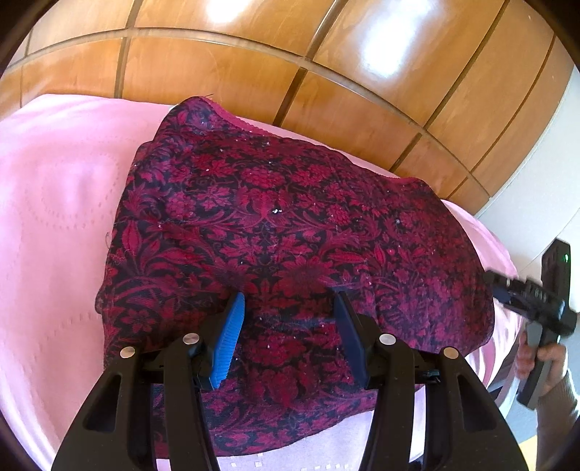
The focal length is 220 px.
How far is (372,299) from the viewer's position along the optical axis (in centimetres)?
13.8

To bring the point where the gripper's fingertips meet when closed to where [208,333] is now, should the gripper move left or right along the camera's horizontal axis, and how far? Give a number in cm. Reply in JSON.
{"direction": "left", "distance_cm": 3.1}

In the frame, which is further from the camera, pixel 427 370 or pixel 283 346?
pixel 283 346

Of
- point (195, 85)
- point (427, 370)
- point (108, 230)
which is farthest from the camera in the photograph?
point (195, 85)

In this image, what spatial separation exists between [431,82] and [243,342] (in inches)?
26.26

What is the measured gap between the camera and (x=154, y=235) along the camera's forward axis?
4.15 inches

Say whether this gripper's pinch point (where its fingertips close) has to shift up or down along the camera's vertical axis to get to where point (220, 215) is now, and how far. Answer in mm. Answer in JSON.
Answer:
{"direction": "up", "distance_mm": 51}

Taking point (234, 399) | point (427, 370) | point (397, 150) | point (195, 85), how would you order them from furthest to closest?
point (397, 150), point (195, 85), point (234, 399), point (427, 370)

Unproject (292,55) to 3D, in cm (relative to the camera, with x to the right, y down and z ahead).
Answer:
(0.7, -36.4, 32.2)

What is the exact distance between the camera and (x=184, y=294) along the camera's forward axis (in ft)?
0.328

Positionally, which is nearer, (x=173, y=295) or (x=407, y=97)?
(x=173, y=295)

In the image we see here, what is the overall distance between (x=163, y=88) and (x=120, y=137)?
0.675 feet

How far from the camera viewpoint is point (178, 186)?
5.08 inches

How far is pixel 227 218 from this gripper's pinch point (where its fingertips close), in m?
0.062

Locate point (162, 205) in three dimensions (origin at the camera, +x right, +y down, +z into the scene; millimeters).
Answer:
(-75, -22, 117)

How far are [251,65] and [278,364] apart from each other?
1.528 feet

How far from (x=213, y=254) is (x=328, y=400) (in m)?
0.105

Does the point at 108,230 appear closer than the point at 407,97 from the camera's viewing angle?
Yes

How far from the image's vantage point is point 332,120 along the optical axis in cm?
45.8

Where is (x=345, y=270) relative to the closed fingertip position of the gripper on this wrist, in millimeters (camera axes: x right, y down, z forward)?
(37, -17, 10)

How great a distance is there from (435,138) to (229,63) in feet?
2.005

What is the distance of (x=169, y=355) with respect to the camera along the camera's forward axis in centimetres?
6.4

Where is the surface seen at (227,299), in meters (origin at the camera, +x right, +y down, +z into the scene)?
(-0.032, 0.029, 0.111)

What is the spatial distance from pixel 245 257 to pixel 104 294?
0.083 meters

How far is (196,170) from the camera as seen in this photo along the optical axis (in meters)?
0.142

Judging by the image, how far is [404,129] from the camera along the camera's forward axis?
1.636 feet

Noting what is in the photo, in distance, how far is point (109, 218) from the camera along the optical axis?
0.143m
